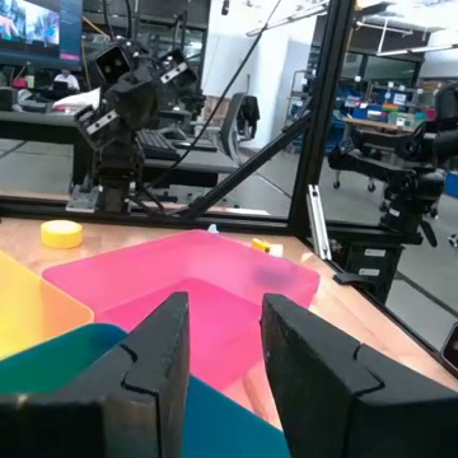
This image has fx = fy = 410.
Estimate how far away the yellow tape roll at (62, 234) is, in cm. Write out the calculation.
Physical span ≈ 6.2 cm
Edge pixels: (41, 234), (83, 234)
Span in the image = 83 - 41 = 42 px
Depth = focal length * physical span / span in the image = 410 * 6.2 / 42 = 60.5 cm
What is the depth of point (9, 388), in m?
0.27
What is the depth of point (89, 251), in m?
0.62
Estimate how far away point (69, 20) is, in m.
1.30
